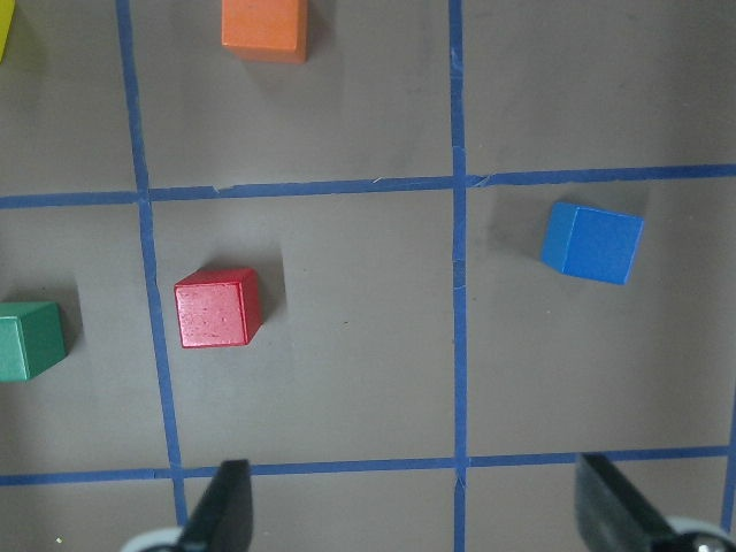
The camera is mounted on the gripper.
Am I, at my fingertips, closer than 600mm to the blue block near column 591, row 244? yes
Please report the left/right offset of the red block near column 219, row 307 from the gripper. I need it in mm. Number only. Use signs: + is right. -121
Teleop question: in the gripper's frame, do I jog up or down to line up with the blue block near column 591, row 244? up
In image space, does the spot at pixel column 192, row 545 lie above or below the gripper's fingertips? below
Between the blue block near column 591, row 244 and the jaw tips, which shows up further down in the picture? the jaw tips
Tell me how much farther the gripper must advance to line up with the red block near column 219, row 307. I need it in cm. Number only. 22
